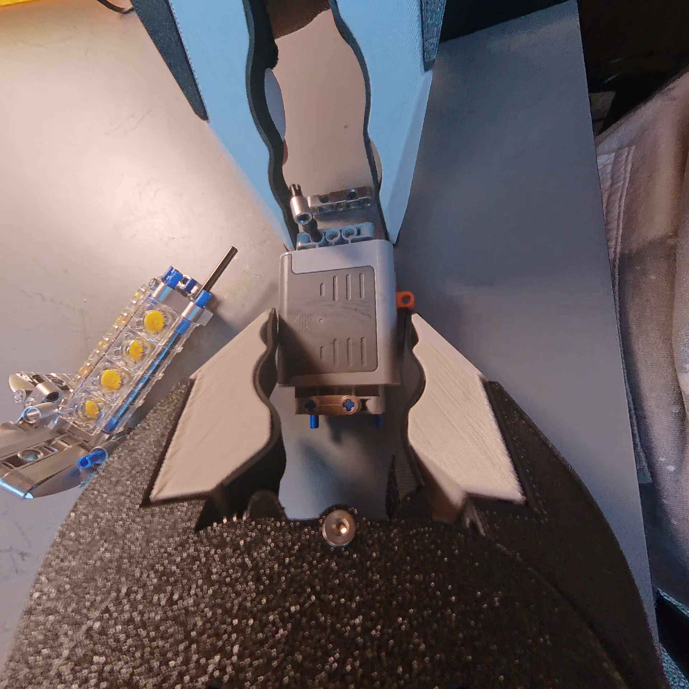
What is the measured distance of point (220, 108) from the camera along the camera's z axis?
0.109 meters

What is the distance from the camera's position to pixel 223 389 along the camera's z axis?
0.287ft

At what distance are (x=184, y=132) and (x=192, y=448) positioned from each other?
234 mm

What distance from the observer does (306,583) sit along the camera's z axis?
0.148 ft

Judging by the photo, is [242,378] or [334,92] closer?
[242,378]

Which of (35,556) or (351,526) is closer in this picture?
(351,526)

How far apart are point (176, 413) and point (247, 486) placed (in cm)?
3.1

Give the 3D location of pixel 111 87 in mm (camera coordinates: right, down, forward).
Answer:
(-182, -201, 226)

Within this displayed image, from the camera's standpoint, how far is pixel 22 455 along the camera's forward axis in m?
0.110

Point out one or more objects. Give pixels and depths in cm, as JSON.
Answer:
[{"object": "brick-built engine model", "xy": [130, 354], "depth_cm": 13.2}, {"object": "black axle", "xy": [302, 212], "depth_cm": 12.3}, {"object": "light grey beam", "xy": [335, 238], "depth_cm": 14.0}, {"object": "grey battery box", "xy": [335, 320], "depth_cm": 12.9}, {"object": "grey table", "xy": [484, 223], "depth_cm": 15.7}]

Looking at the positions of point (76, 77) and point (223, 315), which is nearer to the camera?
point (223, 315)

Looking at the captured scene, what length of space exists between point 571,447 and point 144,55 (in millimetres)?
388

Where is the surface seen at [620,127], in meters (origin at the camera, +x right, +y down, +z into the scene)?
(0.164, -0.129, 0.172)

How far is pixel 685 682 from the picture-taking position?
0.239m

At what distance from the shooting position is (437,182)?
16.6 cm

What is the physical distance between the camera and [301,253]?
0.136 meters

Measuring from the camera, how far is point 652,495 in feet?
0.441

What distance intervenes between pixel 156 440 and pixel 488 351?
0.464 ft
